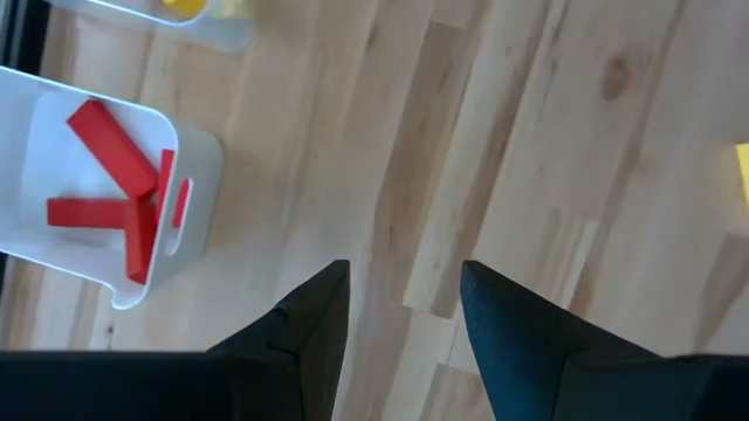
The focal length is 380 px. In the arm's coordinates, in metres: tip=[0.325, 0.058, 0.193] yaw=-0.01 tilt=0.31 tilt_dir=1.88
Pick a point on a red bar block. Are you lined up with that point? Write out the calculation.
Red bar block: pixel (102, 135)
Going straight down, the gripper lands at: (415, 222)
Offset right in the image ≈ -0.260 m
Offset up in the image ≈ 0.075 m
Image right, in the arm's axes = (cos(yaw), sin(yaw)) = (cos(-0.01), sin(-0.01)) = (1.000, -0.010)
Image up, in the arm's axes = (-sin(yaw), cos(yaw)) = (0.010, 1.000)
Move = offset right · image right + offset up · image up = -0.260 · (1.000, -0.010) + 0.075 · (0.010, 1.000) = (-0.259, 0.078) m
Target = tip + move = (0.325, 0.058) + (-0.259, 0.078) = (0.066, 0.136) m
Length of the move = √((-0.259)² + 0.078²) = 0.270 m
Lined up (within 0.02 m)? 0.270 ≥ 0.02, so no
